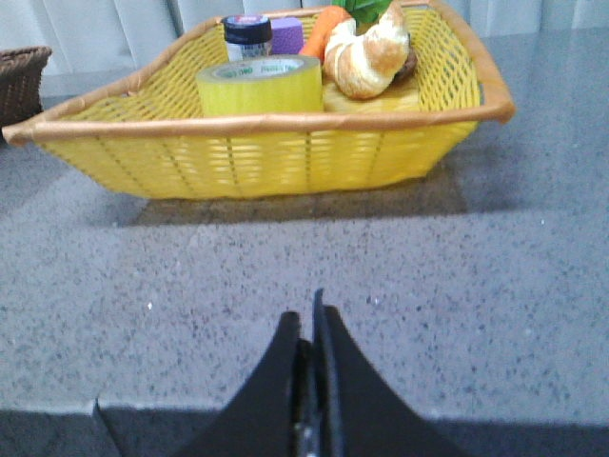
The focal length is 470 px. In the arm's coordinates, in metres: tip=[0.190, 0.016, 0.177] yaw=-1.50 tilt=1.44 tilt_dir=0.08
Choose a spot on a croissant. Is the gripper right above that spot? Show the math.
Croissant: at (363, 64)
Where the gripper would land: below the image
Gap right in the image ≈ 0.055 m
Gap up in the image ≈ 0.376 m
Image right, in the arm's axes = (cos(yaw), sin(yaw)) = (cos(-1.50), sin(-1.50)) = (0.071, -0.997)
Image up, in the arm's axes = (-sin(yaw), cos(yaw)) = (0.997, 0.071)
Move = gap right × image right + gap up × image up = 0.055 × (0.071, -0.997) + 0.376 × (0.997, 0.071) = (0.379, -0.028) m
New position = tip + move = (0.190, 0.016) + (0.379, -0.028) = (0.569, -0.012) m
Distance to move = √(0.379² + (-0.028)²) = 0.380 m
Lined up (within 0.02 m)? 0.380 ≥ 0.02, so no
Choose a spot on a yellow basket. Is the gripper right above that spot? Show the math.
Yellow basket: at (138, 133)
Where the gripper would land: below the image
Gap right in the image ≈ -0.093 m
Gap up in the image ≈ 0.167 m
Image right, in the arm's axes = (cos(yaw), sin(yaw)) = (cos(-1.50), sin(-1.50)) = (0.071, -0.997)
Image up, in the arm's axes = (-sin(yaw), cos(yaw)) = (0.997, 0.071)
Move = gap right × image right + gap up × image up = -0.093 × (0.071, -0.997) + 0.167 × (0.997, 0.071) = (0.160, 0.105) m
New position = tip + move = (0.190, 0.016) + (0.160, 0.105) = (0.350, 0.121) m
Distance to move = √(0.160² + 0.105²) = 0.191 m
Lined up (within 0.02 m)? 0.191 ≥ 0.02, so no
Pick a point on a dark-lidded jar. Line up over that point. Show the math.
Dark-lidded jar: at (248, 32)
Where the gripper would land: below the image
Gap right in the image ≈ -0.050 m
Gap up in the image ≈ 0.395 m
Image right, in the arm's axes = (cos(yaw), sin(yaw)) = (cos(-1.50), sin(-1.50)) = (0.071, -0.997)
Image up, in the arm's axes = (-sin(yaw), cos(yaw)) = (0.997, 0.071)
Move = gap right × image right + gap up × image up = -0.050 × (0.071, -0.997) + 0.395 × (0.997, 0.071) = (0.390, 0.078) m
New position = tip + move = (0.190, 0.016) + (0.390, 0.078) = (0.580, 0.094) m
Distance to move = √(0.390² + 0.078²) = 0.398 m
Already lined up (within 0.02 m)? 0.398 ≥ 0.02, so no
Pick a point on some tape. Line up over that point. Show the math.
Tape: at (273, 83)
Where the gripper would land: below the image
Gap right in the image ≈ -0.025 m
Gap up in the image ≈ 0.294 m
Image right, in the arm's axes = (cos(yaw), sin(yaw)) = (cos(-1.50), sin(-1.50)) = (0.071, -0.997)
Image up, in the arm's axes = (-sin(yaw), cos(yaw)) = (0.997, 0.071)
Move = gap right × image right + gap up × image up = -0.025 × (0.071, -0.997) + 0.294 × (0.997, 0.071) = (0.291, 0.046) m
New position = tip + move = (0.190, 0.016) + (0.291, 0.046) = (0.481, 0.062) m
Distance to move = √(0.291² + 0.046²) = 0.295 m
Already lined up (within 0.02 m)? 0.295 ≥ 0.02, so no
